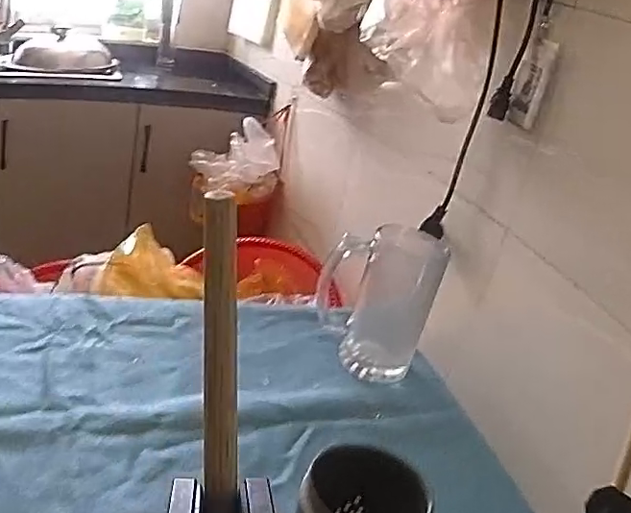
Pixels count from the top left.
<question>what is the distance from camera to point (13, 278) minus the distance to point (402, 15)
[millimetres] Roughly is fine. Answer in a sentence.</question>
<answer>Point (13, 278) is 155 mm farther back.</answer>
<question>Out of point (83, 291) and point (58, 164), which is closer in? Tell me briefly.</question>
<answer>point (83, 291)</answer>
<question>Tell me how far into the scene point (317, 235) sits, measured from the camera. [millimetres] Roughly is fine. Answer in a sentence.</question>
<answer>That's 1258 mm.</answer>
